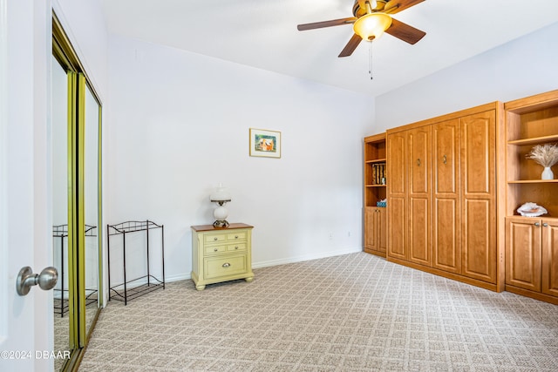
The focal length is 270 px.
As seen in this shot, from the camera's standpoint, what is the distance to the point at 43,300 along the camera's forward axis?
3.40 ft

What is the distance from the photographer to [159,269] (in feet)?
11.1

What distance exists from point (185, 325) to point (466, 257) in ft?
10.9

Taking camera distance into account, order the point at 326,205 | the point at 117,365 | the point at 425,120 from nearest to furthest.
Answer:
the point at 117,365 < the point at 425,120 < the point at 326,205

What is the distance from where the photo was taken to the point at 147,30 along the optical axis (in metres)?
3.12

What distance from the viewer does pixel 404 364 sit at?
71.6 inches

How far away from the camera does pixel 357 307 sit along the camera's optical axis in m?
2.69

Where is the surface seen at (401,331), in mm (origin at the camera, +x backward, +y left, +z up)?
(-2227, -1024, -1217)

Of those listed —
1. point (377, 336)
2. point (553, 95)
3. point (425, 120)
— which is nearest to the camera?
point (377, 336)

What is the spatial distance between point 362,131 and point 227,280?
362 cm

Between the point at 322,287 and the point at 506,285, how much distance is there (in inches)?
82.2

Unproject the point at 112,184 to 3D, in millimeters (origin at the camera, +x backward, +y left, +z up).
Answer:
(-3104, 1936, 20)

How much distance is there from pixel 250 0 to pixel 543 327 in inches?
156

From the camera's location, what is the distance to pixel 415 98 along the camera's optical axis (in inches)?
179

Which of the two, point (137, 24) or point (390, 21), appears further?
point (137, 24)

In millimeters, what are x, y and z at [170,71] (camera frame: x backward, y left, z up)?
(-3459, 1410, 1495)

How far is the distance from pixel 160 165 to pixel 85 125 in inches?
50.3

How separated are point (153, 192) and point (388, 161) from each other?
11.6 ft

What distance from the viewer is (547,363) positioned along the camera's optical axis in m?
1.80

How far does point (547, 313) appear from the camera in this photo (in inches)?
98.8

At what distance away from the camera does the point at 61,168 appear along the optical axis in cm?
160

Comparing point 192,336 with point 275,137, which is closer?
point 192,336
